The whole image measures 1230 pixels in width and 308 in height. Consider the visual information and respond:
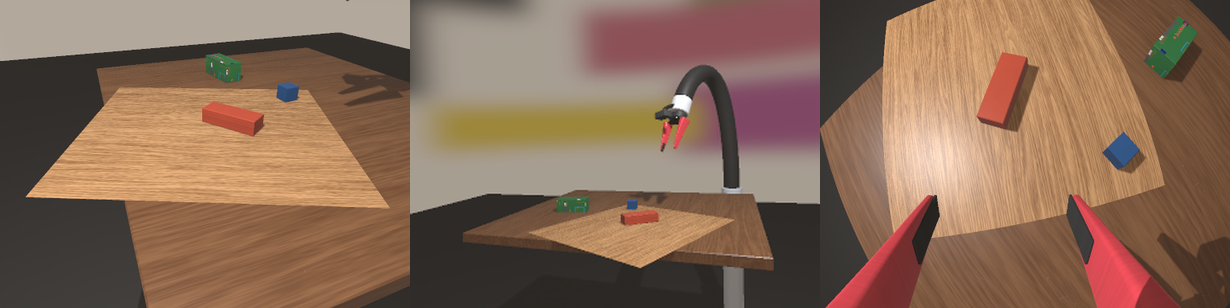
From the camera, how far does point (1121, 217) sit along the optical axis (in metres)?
0.314

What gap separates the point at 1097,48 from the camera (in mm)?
368

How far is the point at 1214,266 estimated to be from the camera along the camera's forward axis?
0.282 m

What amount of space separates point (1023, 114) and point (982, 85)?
8.5 cm

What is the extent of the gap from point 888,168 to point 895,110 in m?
0.104

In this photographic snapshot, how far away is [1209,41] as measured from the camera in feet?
1.180

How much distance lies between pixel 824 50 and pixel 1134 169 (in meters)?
2.631

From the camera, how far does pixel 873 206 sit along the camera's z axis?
1.124 feet

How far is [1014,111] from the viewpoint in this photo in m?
0.355

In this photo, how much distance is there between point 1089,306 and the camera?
29.1cm

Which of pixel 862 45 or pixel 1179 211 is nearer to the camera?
pixel 1179 211

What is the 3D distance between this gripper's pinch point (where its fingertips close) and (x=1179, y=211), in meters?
0.326

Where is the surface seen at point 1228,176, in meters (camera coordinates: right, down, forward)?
(0.361, 0.037, 0.309)

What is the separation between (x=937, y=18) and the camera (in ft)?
1.343

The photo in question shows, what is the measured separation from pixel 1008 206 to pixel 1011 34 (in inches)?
11.49

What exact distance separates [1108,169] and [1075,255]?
0.132 meters

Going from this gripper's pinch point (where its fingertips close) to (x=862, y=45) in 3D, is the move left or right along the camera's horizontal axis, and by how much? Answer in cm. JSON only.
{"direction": "left", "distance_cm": 130.5}

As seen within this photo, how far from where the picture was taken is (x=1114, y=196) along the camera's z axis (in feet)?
1.052

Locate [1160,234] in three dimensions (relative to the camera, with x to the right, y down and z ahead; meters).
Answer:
(0.207, 0.120, 0.304)

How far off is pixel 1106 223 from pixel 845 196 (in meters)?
0.453

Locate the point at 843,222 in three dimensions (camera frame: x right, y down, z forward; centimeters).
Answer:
(-119.1, 45.9, 119.5)
